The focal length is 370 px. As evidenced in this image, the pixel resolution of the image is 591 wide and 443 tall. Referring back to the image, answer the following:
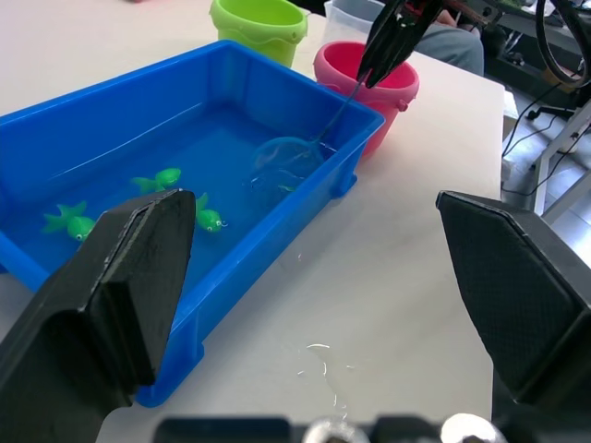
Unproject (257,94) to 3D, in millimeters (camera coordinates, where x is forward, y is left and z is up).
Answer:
(352, 39, 123)

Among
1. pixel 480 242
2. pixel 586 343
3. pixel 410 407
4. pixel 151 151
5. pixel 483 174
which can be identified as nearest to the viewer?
pixel 586 343

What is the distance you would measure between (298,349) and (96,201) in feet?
0.582

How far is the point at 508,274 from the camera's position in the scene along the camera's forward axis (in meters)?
0.069

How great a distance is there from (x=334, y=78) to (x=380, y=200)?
120 millimetres

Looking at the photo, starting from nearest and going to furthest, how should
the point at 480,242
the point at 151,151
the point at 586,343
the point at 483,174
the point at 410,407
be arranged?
the point at 586,343 → the point at 480,242 → the point at 410,407 → the point at 151,151 → the point at 483,174

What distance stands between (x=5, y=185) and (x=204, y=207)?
0.128m

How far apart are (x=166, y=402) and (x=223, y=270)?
0.273 feet

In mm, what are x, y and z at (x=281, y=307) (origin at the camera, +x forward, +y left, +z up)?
(242, 10, -58)

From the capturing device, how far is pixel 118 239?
6.3 cm

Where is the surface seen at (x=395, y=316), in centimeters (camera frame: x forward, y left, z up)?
(25.8, -7.1, -6.8)

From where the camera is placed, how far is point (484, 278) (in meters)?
0.077

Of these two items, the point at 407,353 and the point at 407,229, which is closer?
the point at 407,353

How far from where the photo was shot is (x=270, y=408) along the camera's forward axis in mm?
199

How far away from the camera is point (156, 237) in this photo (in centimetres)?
6.8

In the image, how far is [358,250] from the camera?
0.973 feet

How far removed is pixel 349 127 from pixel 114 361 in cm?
28.4

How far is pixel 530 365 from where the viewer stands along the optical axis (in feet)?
0.211

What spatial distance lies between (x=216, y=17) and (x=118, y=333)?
1.461 ft

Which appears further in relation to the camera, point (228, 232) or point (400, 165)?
point (400, 165)

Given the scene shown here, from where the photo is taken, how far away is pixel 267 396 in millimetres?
204

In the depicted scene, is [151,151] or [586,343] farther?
[151,151]

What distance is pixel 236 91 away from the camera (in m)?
0.361
